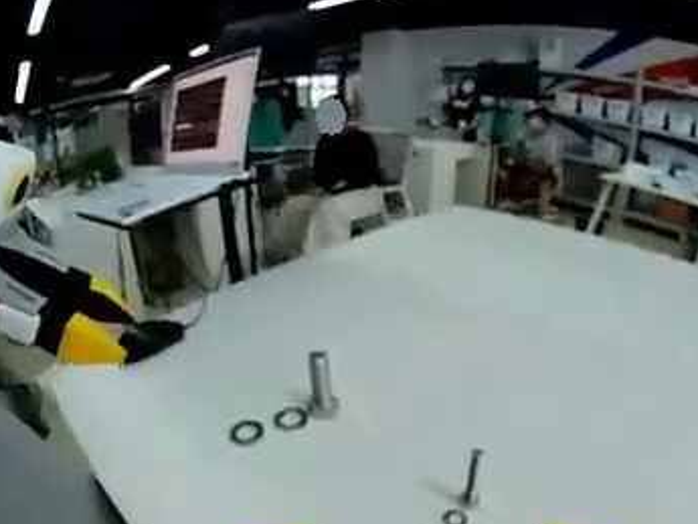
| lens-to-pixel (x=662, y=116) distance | 383.4 centimetres |
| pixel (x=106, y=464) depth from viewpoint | 34.2 centimetres |
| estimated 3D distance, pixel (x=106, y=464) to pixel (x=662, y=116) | 554.7 centimetres |
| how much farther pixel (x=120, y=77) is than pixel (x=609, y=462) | 467.6 centimetres |
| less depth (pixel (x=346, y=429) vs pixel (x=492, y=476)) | Pixel (x=492, y=476) |
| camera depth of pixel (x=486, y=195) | 407.0 centimetres |
